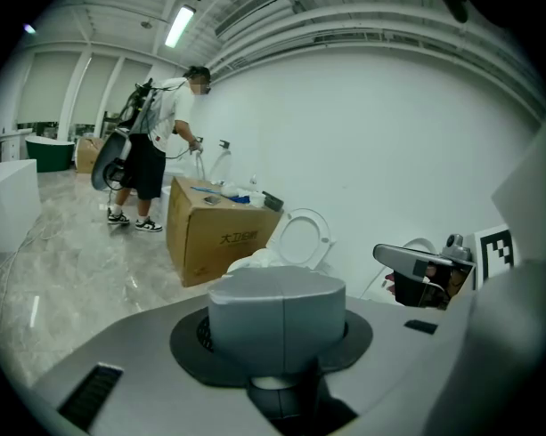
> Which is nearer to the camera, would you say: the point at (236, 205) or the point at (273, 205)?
point at (236, 205)
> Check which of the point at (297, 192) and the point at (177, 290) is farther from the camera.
point at (297, 192)
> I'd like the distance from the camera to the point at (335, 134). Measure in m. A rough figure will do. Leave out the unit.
0.95
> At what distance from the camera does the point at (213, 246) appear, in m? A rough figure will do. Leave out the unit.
0.82
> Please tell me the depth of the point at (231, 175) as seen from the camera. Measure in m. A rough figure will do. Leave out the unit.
1.70
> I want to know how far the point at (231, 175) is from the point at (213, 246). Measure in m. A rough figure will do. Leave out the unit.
1.17
